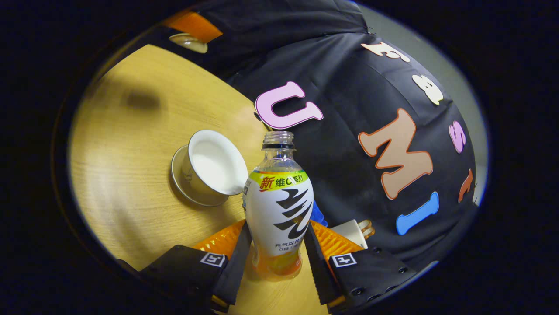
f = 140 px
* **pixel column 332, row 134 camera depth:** 64 centimetres.
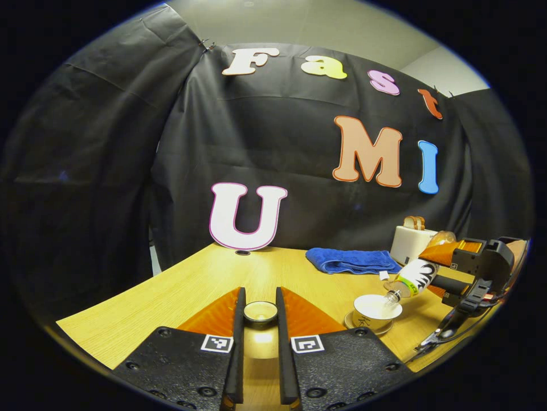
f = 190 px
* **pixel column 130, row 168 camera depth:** 50 centimetres.
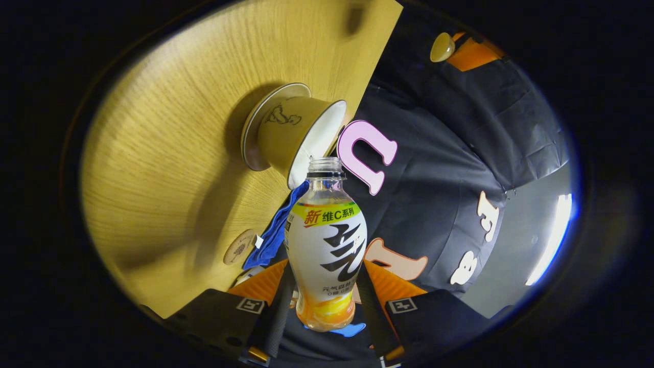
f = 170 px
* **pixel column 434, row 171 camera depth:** 74 centimetres.
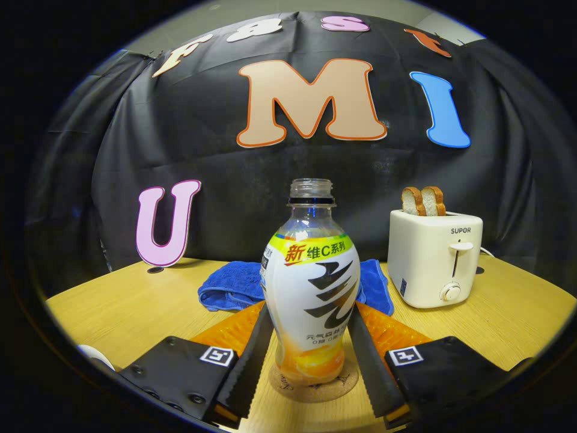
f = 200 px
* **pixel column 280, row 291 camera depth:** 11 centimetres.
